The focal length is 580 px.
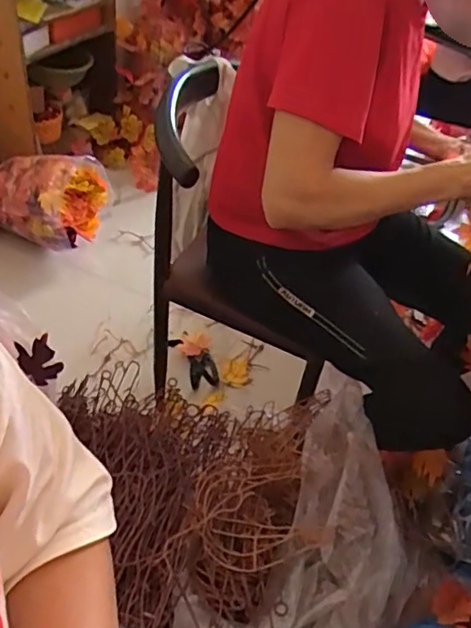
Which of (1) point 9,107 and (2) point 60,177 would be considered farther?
(1) point 9,107

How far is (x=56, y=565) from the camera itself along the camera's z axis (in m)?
0.329

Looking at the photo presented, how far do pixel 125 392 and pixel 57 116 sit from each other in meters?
1.538

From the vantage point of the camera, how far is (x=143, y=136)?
2.306 metres

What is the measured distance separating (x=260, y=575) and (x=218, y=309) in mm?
463

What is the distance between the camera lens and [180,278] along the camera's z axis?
109.8 cm

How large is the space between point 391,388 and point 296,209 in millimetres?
418

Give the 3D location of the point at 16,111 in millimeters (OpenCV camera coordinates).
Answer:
(-754, -697, 2014)

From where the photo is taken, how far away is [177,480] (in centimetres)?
97.1

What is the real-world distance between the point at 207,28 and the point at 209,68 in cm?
161.2

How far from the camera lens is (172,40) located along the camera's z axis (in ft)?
7.634

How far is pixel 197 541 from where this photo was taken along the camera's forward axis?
33.25 inches

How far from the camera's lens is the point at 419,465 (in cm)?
110.0

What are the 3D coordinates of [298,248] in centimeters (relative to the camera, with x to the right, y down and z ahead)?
(10.2, -10.5, 93.7)

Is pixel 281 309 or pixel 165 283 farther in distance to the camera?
pixel 165 283

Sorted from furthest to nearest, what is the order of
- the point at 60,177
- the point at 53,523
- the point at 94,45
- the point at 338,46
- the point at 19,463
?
1. the point at 94,45
2. the point at 60,177
3. the point at 338,46
4. the point at 53,523
5. the point at 19,463

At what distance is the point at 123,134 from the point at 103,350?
1109mm

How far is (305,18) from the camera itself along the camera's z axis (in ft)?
3.182

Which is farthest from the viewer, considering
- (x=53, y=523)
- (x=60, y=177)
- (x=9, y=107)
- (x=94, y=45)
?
(x=94, y=45)

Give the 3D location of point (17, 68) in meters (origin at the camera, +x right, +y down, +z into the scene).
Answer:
(-0.703, -0.789, 1.891)

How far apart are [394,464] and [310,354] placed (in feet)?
1.078

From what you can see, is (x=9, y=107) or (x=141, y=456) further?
(x=9, y=107)

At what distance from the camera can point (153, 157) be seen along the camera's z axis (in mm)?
2273
